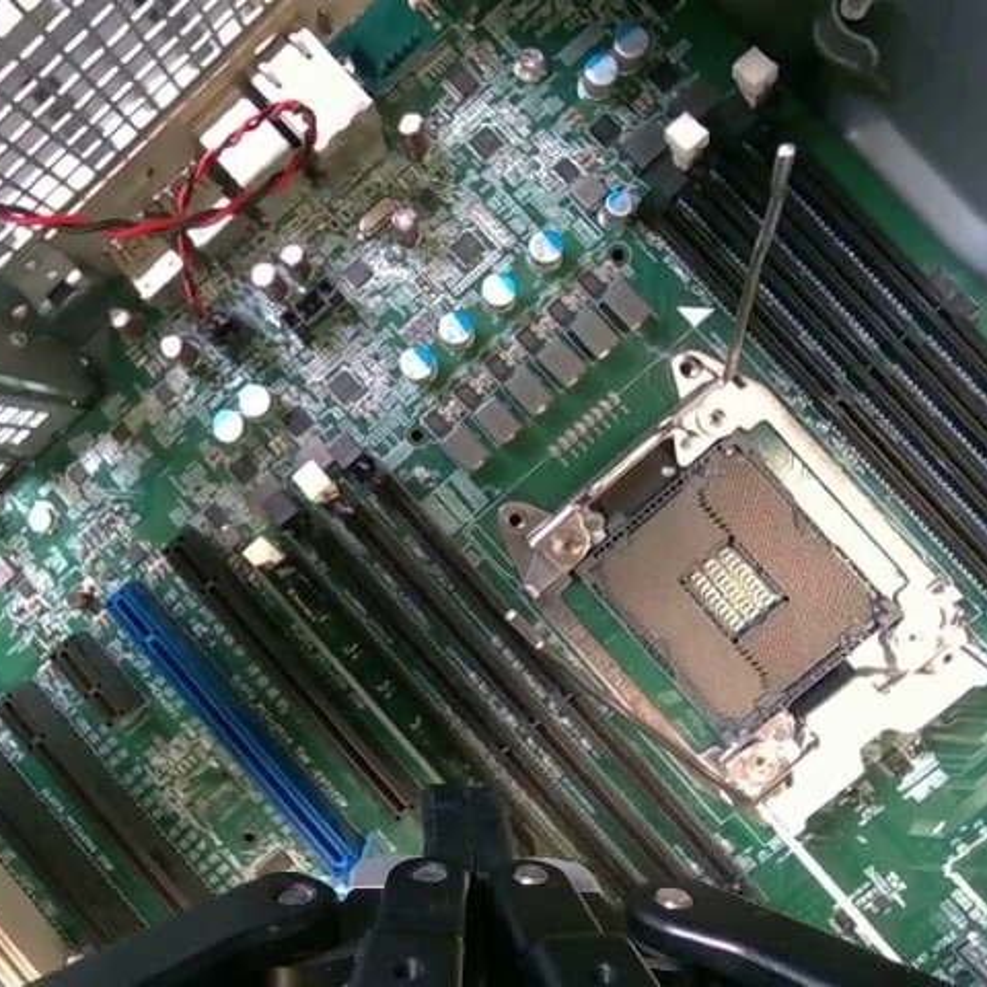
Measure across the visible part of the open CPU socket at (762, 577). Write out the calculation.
Physical size: about 6.4 cm
Edge pixels: (664, 668), (860, 489)
Size in the image = sqrt((860 - 664)^2 + (668 - 489)^2) = 265 px
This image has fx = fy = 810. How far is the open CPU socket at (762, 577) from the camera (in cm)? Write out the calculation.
Distance = focal length * physical size / size in the image = 810 * 6.4 / 265 = 19.6 cm
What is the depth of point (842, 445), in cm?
19.6
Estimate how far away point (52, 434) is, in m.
0.213
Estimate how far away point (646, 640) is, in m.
0.200
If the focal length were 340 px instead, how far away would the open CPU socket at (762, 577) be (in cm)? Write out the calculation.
Distance = focal length * physical size / size in the image = 340 * 6.4 / 265 = 8.2 cm
